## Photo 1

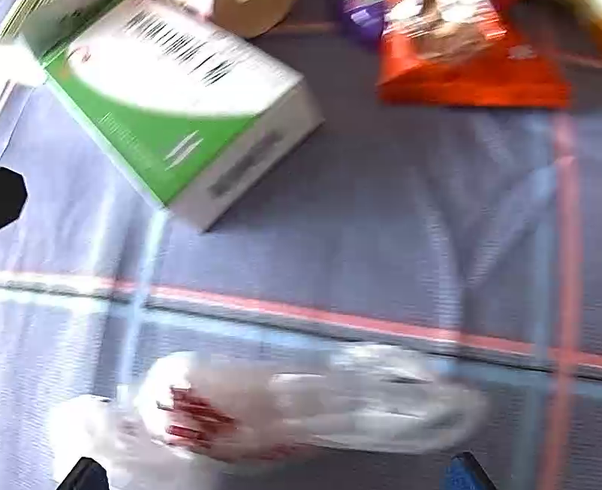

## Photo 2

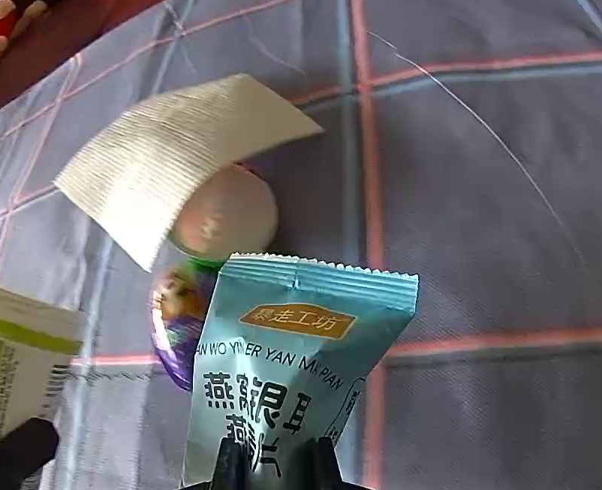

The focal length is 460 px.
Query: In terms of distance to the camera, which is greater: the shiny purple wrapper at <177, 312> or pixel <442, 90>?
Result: Pixel <442, 90>.
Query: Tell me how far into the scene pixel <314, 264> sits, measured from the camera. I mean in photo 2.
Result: 130 millimeters.
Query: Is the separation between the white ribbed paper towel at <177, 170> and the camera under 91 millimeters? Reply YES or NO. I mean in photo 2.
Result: NO.
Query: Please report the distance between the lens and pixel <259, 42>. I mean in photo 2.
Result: 339 millimeters.
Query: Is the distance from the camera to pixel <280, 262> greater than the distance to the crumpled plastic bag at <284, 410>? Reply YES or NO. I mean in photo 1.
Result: YES.
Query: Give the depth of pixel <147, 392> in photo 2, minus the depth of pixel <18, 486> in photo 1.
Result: 57 millimeters.
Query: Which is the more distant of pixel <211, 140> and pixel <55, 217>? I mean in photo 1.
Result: Pixel <55, 217>.
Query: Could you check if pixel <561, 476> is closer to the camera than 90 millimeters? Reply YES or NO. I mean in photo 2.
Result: NO.
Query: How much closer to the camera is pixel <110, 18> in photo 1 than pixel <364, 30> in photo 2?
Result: 85 millimeters.
